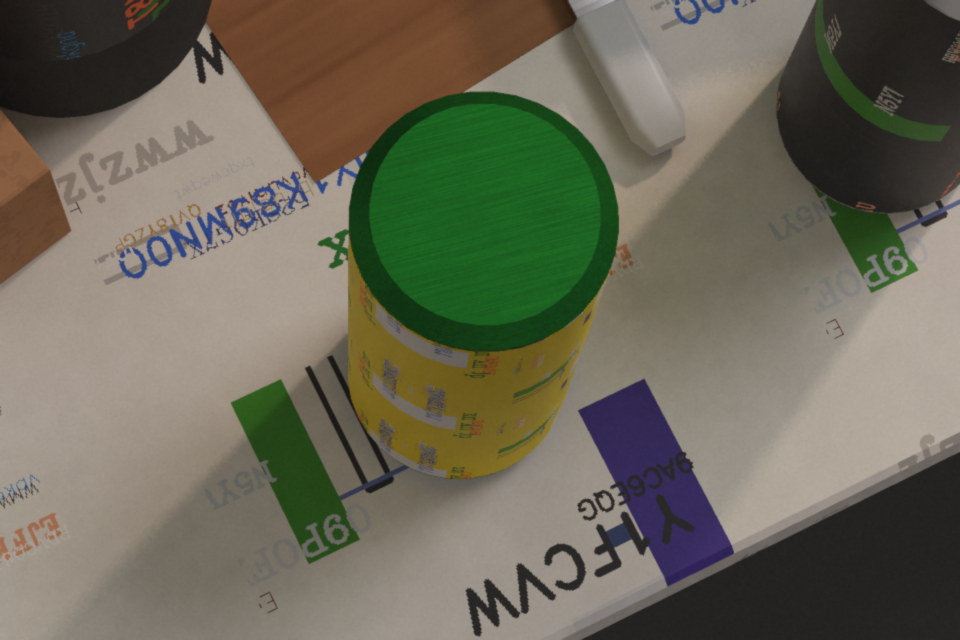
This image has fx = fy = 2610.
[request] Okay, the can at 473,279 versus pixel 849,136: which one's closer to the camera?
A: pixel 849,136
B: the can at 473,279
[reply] B
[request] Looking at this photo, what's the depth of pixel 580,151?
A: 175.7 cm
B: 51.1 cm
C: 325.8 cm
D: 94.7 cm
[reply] B
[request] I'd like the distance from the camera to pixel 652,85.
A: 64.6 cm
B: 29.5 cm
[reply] A
